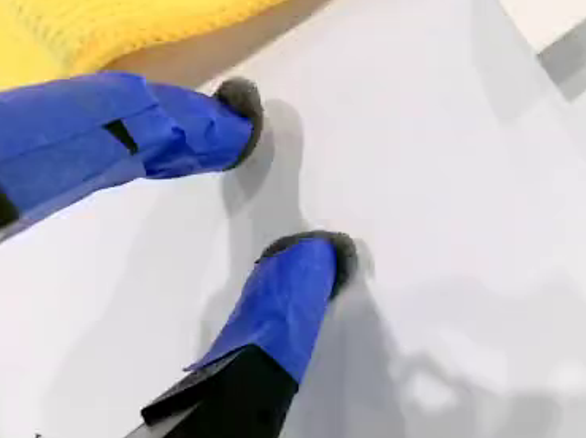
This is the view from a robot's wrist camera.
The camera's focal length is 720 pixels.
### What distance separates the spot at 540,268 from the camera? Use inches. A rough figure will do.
5 in

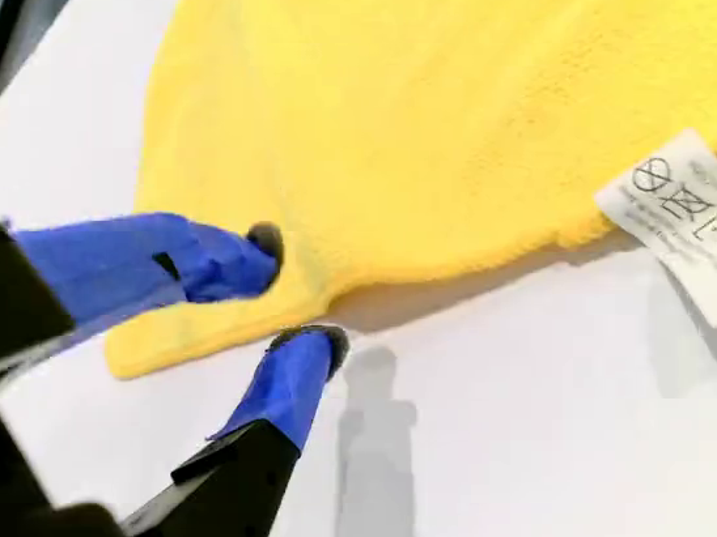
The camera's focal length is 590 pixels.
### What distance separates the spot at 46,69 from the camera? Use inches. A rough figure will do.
16 in

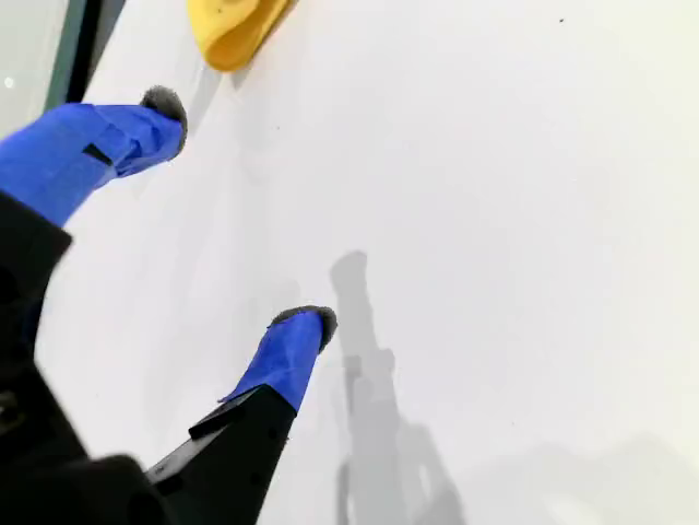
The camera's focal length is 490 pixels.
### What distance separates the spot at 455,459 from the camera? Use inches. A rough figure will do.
6 in

